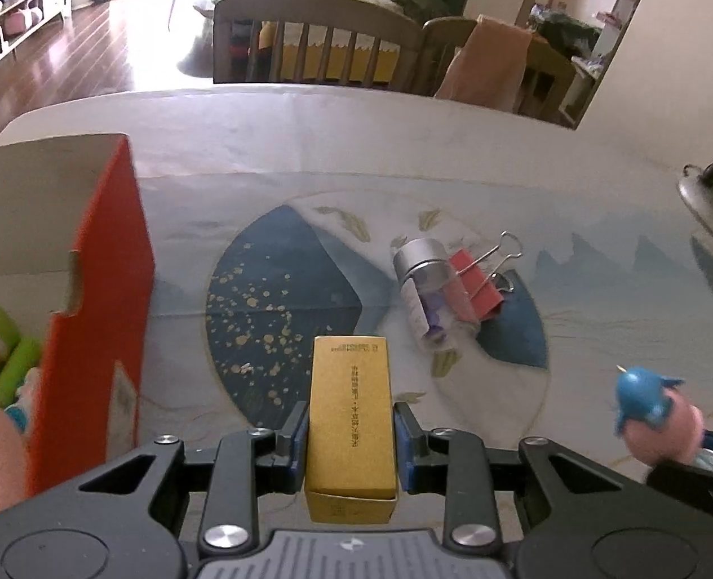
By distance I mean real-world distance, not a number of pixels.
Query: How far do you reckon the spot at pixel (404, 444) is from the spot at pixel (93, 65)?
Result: It comes to 2908 millimetres.
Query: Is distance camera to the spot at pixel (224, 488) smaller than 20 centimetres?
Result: Yep.
